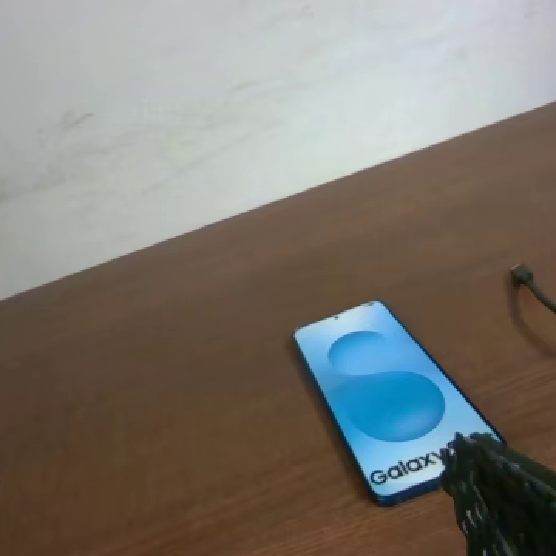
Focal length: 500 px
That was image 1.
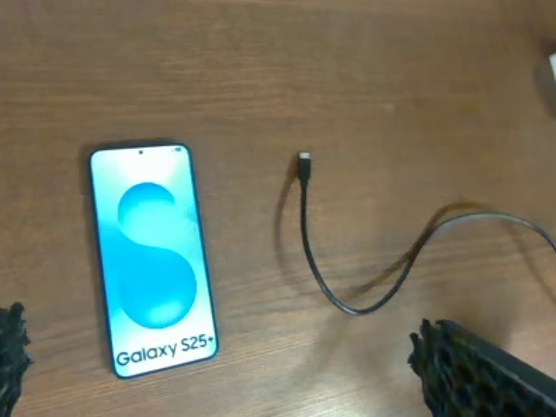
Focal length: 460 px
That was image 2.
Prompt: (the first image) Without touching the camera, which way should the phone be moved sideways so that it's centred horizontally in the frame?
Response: Left

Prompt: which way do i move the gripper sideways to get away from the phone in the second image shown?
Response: Right

